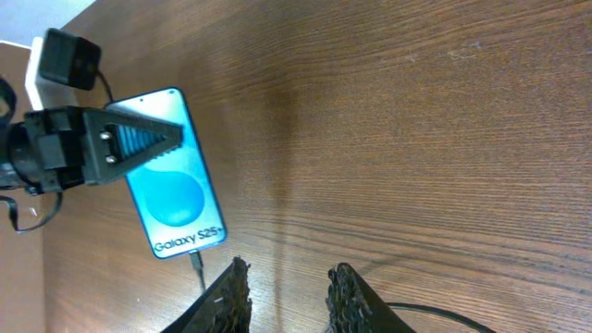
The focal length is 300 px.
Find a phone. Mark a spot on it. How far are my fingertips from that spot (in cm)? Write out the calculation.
Where the fingertips would meet: at (292, 275), depth ≈ 9.5 cm
Phone: at (169, 183), depth ≈ 27.9 cm
Ahead = object depth - fingertip depth = 27.9 - 9.5 = 18.4 cm
Right of the fingertips ≈ -11.5 cm
Down from the fingertips ≈ -1.8 cm
Straight-line distance = √(ahead² + right² + down²) = √(18.4² + (-11.5)² + (-1.8)²) = 21.8 cm
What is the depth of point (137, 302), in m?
0.498
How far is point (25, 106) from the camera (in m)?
0.766
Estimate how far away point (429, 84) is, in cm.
23.5
